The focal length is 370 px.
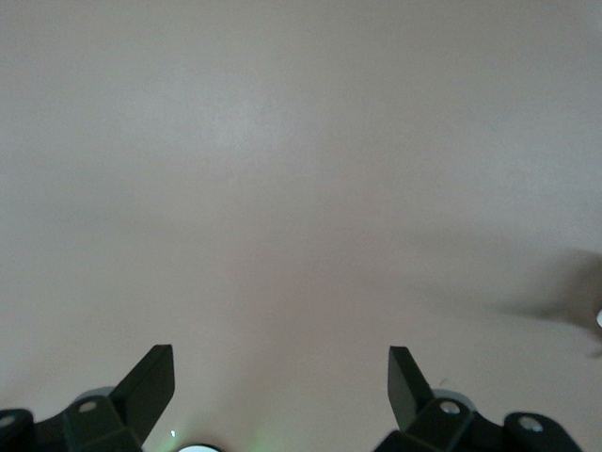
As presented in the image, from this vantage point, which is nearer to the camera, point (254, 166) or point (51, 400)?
point (254, 166)

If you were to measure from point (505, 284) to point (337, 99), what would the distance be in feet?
1.293

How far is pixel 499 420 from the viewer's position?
1.990 ft

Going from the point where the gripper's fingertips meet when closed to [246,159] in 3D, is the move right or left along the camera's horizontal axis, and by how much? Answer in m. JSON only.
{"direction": "left", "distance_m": 0.083}

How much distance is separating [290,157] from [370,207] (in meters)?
0.151

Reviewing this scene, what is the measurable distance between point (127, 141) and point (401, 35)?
47.4 centimetres

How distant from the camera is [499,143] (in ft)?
1.781

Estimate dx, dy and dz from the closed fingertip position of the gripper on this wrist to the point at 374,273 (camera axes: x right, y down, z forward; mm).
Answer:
(127, 9, 434)

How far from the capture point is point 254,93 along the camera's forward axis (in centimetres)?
57.9

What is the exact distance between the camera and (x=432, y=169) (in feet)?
1.842

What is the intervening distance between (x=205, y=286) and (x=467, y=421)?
588 millimetres

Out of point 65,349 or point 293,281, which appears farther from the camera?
point 65,349

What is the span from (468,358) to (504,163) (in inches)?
12.55

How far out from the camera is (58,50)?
0.611m

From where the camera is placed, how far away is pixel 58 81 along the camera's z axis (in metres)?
0.620

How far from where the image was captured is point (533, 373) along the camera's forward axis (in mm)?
590

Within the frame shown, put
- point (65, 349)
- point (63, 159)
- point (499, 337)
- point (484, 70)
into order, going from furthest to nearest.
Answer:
point (65, 349) → point (63, 159) → point (499, 337) → point (484, 70)

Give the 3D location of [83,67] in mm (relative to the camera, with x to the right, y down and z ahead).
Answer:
(-373, -275, 610)

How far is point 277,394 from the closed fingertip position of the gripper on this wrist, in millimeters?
546

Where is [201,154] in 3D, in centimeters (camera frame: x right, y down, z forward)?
(-17.0, -12.5, 60.6)

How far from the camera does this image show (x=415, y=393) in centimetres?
11.4

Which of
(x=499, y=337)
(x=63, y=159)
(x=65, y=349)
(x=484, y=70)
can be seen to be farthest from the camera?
(x=65, y=349)

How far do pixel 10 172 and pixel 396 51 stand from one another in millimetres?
703

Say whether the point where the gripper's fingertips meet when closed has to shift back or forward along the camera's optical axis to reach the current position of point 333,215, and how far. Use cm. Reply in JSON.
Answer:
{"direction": "forward", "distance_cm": 42.9}

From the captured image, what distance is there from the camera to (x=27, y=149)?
2.125ft

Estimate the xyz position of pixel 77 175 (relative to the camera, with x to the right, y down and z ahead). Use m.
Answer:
(-0.402, -0.097, 0.643)

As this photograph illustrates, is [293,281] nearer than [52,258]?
Yes
